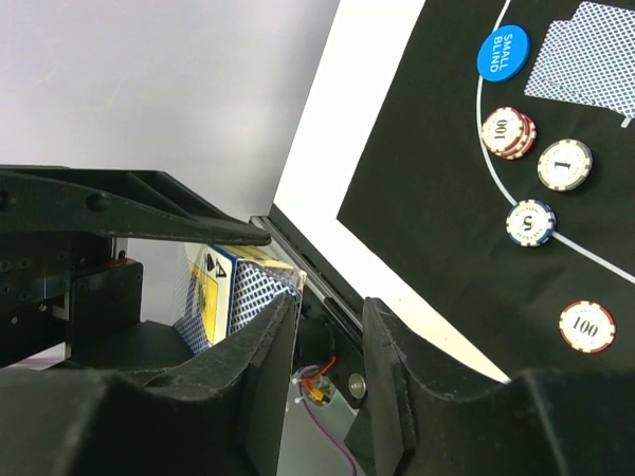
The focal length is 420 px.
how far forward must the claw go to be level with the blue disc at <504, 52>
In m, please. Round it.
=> 0.31
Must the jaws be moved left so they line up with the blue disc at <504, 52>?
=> No
